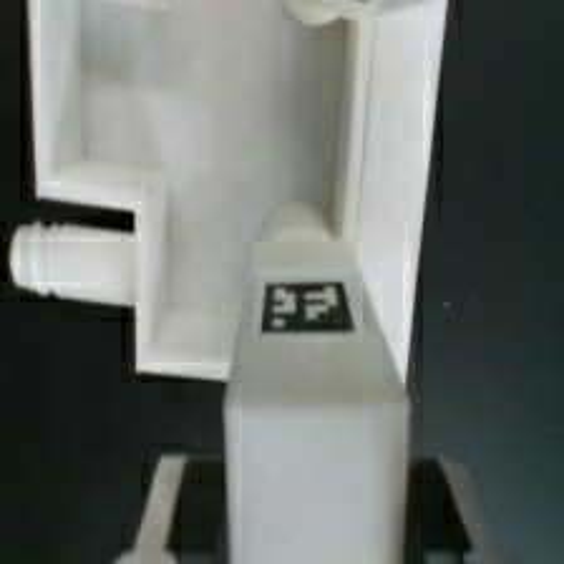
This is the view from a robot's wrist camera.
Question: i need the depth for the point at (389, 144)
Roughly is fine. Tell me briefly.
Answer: Roughly 12 centimeters from the viewpoint.

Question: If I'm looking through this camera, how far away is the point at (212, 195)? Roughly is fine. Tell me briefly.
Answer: Maybe 15 centimeters.

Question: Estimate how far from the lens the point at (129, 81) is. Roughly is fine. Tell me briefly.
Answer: I'd estimate 14 centimeters.

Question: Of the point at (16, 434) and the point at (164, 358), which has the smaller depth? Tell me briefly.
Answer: Going with the point at (164, 358).

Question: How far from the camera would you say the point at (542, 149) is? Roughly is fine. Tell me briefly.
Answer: About 15 centimeters from the camera.

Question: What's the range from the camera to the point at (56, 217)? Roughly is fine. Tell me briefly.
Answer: The depth is 15 centimeters.

